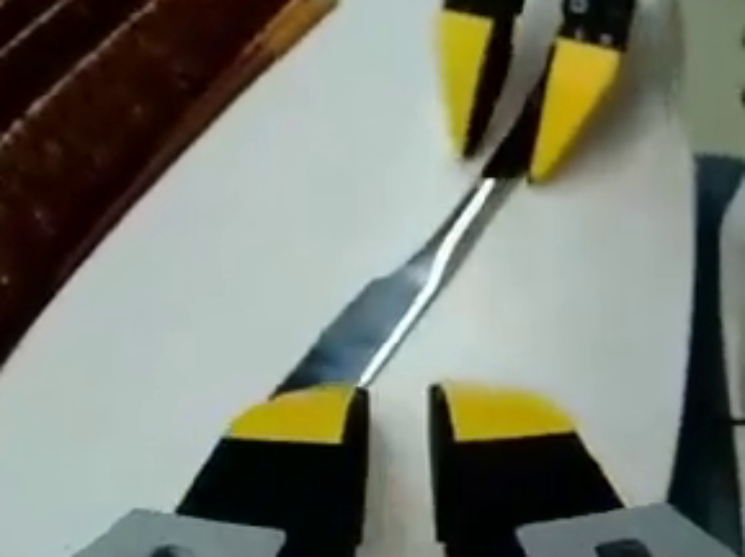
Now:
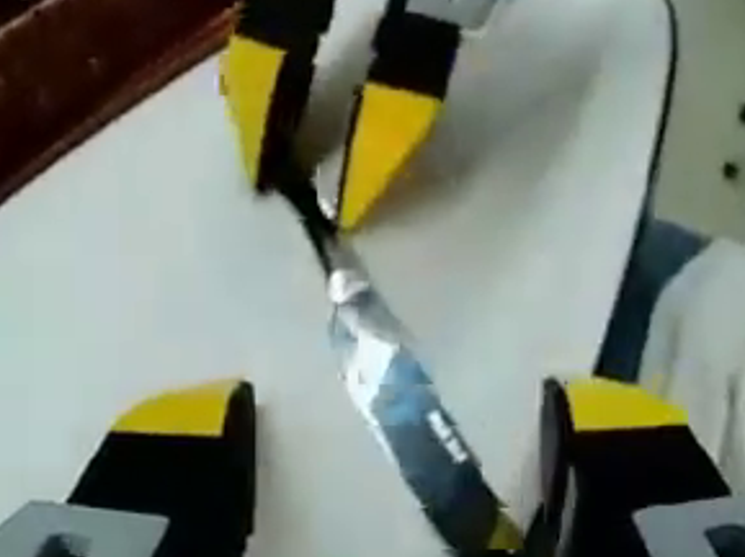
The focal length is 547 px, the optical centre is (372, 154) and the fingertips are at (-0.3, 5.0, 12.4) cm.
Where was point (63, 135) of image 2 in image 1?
[124, 189]
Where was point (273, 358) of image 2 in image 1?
[400, 354]
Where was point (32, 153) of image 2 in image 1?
[97, 212]
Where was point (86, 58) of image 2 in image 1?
[130, 108]
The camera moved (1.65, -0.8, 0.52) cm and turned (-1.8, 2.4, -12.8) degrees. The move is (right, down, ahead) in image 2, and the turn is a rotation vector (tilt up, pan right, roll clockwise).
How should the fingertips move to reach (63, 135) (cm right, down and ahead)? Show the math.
Same point in image 1: (124, 189)
Lens distortion: too large to triangulate
Depth ≈ 19.3 cm
Right of the camera ≈ -12.3 cm
Down from the camera ≈ -0.8 cm
Offset = (right, down, depth) − fingertips = (-12.3, -0.8, 19.3) − (-0.3, 5.0, 12.4) = (-12.0, -5.8, 6.9) cm
Between the fingers? no
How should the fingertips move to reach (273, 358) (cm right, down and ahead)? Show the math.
Same point in image 1: (400, 354)
Lens distortion: too large to triangulate
Depth ≈ 14.1 cm
Right of the camera ≈ -2.7 cm
Down from the camera ≈ 5.6 cm
Offset = (right, down, depth) − fingertips = (-2.7, 5.6, 14.1) − (-0.3, 5.0, 12.4) = (-2.4, 0.6, 1.7) cm
Between the fingers? no
